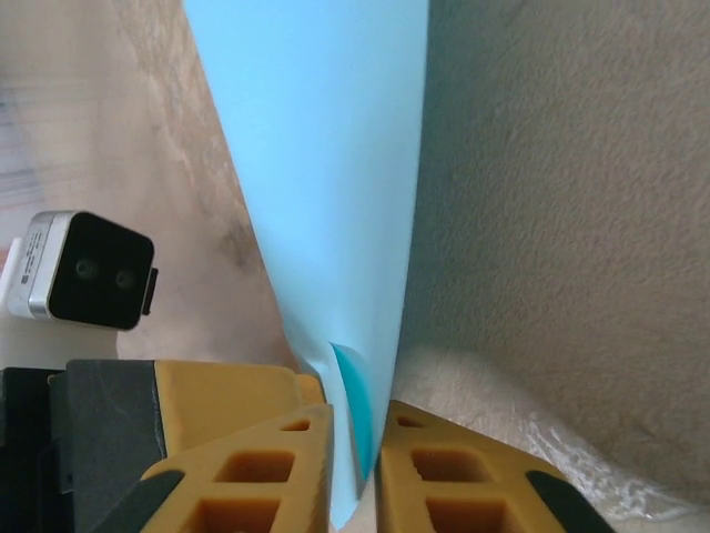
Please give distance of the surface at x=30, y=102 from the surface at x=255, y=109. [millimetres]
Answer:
437 mm
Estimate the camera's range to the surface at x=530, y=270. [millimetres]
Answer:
81 mm
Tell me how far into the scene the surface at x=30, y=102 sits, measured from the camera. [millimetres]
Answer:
435 mm
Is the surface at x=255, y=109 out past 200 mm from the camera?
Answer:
no
